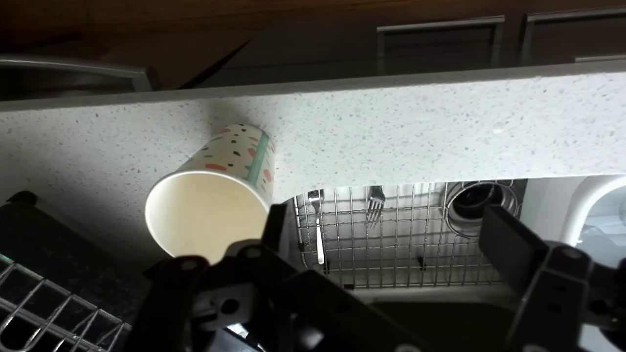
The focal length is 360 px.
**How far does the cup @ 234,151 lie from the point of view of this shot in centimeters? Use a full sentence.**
The picture puts the cup @ 234,151 at a depth of 26.3 cm.

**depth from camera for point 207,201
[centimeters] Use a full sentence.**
The camera's distance to point 207,201 comes out to 27.0 cm.

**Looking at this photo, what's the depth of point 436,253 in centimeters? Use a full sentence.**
The distance between the lens and point 436,253 is 69.4 cm.

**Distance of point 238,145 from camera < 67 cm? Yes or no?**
Yes

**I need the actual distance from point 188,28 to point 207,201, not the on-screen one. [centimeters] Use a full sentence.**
The 3D distance between point 188,28 and point 207,201 comes to 102.6 cm.

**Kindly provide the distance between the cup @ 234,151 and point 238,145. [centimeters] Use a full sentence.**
The vector from the cup @ 234,151 to point 238,145 has a length of 1.3 cm.

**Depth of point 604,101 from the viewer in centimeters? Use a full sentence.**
Point 604,101 has a depth from the camera of 30.3 cm.

